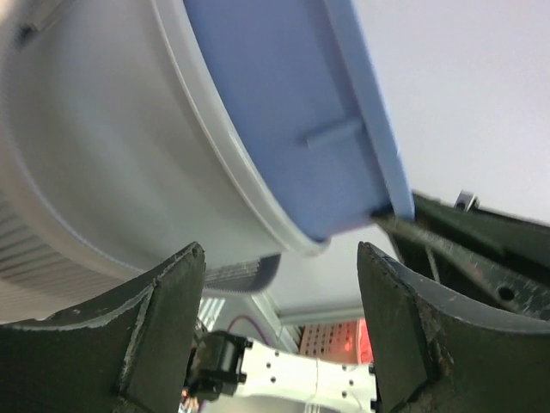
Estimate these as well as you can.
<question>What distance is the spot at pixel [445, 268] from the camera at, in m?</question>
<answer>0.201 meters</answer>
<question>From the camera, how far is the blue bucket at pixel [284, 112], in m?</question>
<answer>0.147 meters</answer>
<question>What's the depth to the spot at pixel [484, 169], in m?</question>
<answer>0.557 meters</answer>
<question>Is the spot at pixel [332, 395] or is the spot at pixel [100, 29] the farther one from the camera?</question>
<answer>the spot at pixel [332, 395]</answer>
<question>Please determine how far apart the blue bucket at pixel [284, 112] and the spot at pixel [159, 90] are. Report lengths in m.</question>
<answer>0.054 meters</answer>
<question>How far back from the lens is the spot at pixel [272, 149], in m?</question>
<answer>0.157 meters</answer>
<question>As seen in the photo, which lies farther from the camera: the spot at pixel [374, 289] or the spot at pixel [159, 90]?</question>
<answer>the spot at pixel [159, 90]</answer>
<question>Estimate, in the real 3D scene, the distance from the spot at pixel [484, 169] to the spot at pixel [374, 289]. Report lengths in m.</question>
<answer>0.544 meters</answer>
